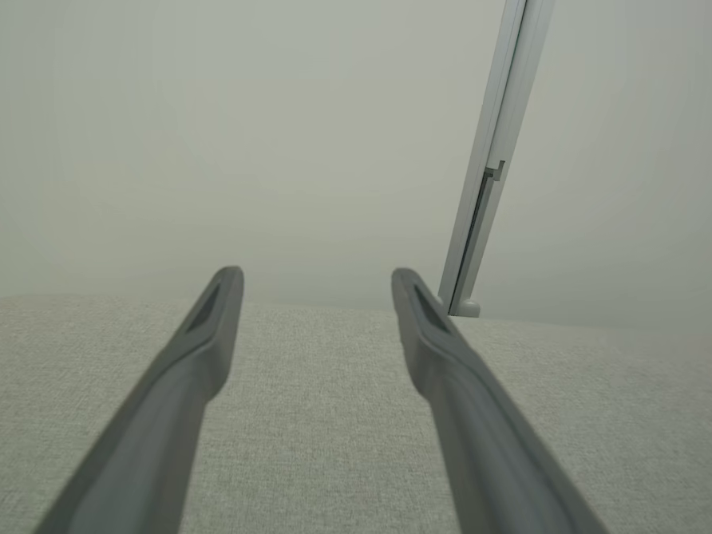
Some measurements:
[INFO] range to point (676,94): 0.63 m.
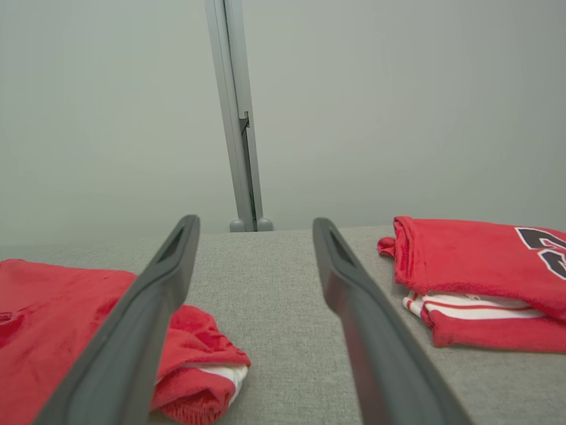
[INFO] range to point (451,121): 0.61 m.
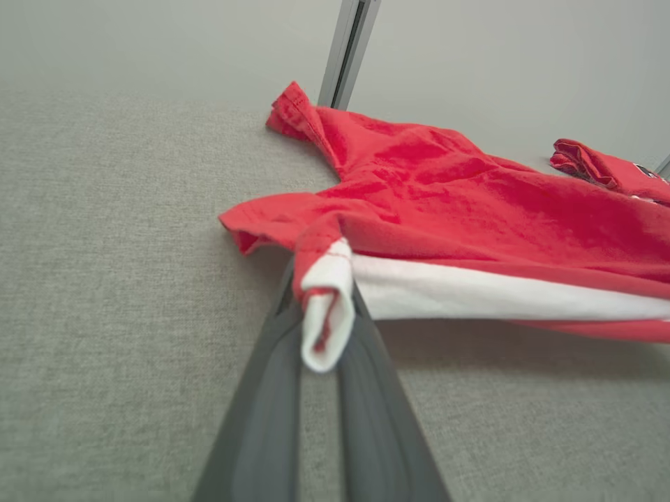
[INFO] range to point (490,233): 0.24 m.
